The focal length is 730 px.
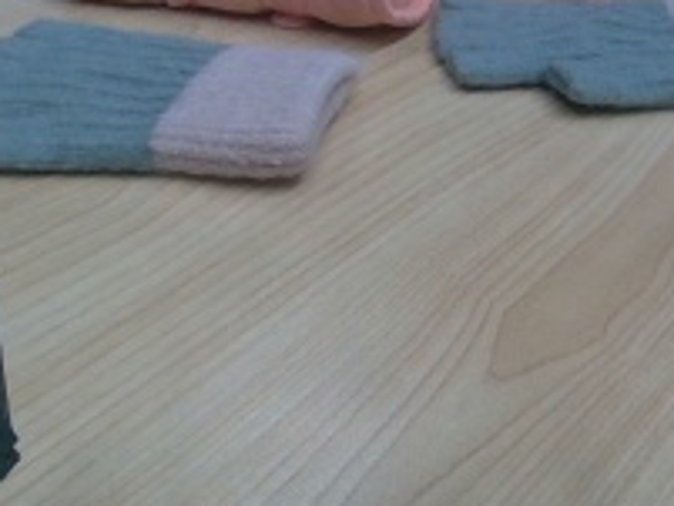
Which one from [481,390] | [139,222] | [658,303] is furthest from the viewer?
[139,222]

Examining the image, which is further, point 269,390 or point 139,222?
point 139,222

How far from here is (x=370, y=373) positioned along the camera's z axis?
0.564 ft

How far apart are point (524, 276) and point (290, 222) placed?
2.73 inches

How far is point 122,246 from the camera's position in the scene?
0.208 meters

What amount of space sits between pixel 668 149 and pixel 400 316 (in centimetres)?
13.5

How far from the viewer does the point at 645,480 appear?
15.2cm

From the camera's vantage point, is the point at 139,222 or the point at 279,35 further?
the point at 279,35

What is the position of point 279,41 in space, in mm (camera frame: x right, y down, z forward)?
(-26, -94, 329)

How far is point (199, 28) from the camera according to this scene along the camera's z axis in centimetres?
34.1

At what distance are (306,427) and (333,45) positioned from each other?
0.214 meters

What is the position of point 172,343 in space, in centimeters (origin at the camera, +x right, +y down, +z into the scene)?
(-4.1, 2.2, 17.7)

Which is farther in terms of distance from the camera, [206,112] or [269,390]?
[206,112]

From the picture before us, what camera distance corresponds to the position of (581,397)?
169 millimetres

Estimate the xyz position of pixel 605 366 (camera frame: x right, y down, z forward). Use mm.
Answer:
(64, 28, 177)

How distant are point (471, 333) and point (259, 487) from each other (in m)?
0.069

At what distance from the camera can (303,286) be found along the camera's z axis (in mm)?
196

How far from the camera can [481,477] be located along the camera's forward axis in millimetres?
150

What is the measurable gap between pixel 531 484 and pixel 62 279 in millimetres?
130

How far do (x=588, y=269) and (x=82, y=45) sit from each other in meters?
0.217

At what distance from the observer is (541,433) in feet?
0.524

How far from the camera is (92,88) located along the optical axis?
10.45 inches

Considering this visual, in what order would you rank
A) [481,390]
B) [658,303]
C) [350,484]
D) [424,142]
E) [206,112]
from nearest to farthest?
[350,484], [481,390], [658,303], [206,112], [424,142]
